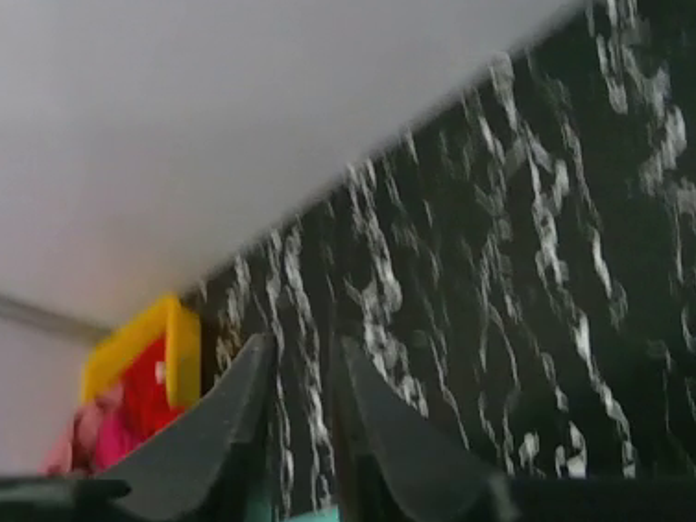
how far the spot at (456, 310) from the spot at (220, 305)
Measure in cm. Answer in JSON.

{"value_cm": 41.7}

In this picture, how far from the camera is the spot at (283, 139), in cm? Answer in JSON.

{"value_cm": 88.1}

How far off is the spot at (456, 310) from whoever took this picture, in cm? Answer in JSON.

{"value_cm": 70.9}

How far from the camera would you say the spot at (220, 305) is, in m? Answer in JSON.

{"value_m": 1.013}

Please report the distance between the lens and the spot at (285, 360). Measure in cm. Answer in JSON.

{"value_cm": 87.1}

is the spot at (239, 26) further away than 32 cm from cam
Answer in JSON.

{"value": true}

